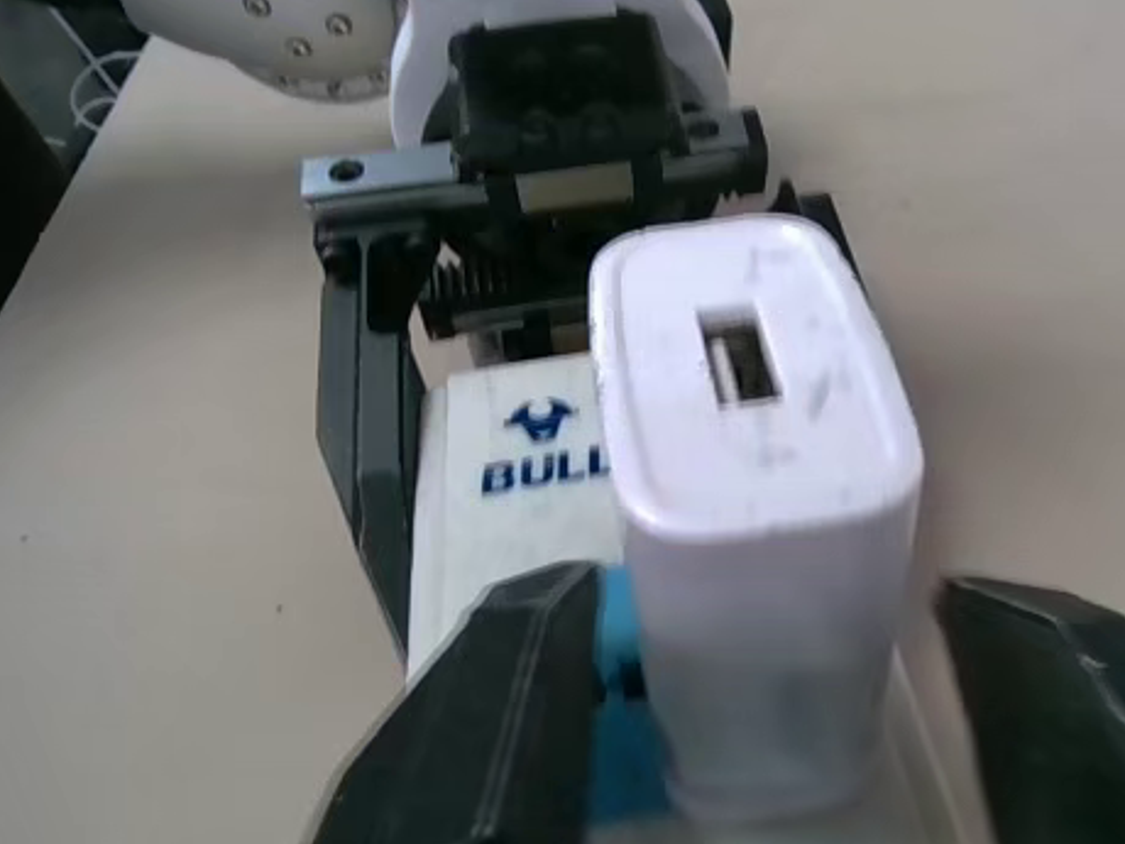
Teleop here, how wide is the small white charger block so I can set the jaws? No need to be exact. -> 2 centimeters
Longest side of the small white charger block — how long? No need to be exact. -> 6 centimeters
